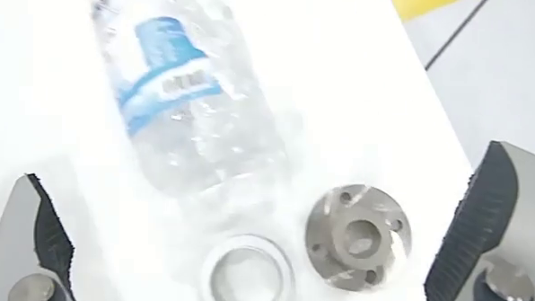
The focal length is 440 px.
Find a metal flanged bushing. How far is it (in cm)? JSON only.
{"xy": [357, 236], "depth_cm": 23.0}
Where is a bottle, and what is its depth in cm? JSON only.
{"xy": [194, 108], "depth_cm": 19.1}
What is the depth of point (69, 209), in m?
0.253
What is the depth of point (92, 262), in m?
0.249
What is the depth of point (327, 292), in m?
0.238
